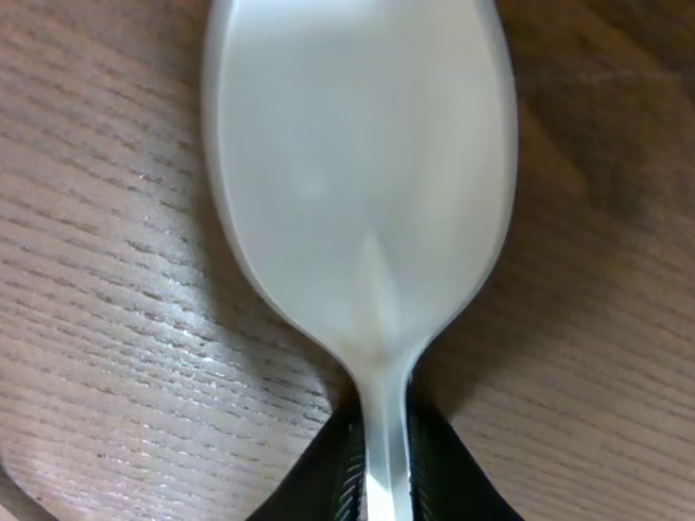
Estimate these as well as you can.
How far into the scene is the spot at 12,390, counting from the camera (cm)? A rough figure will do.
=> 9 cm
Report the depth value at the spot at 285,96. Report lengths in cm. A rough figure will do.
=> 6 cm
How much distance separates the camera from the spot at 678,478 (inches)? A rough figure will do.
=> 4 in
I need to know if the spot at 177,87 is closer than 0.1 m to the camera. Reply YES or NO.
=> YES
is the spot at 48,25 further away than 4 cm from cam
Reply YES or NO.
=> YES
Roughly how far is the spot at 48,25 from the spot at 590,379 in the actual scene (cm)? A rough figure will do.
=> 11 cm
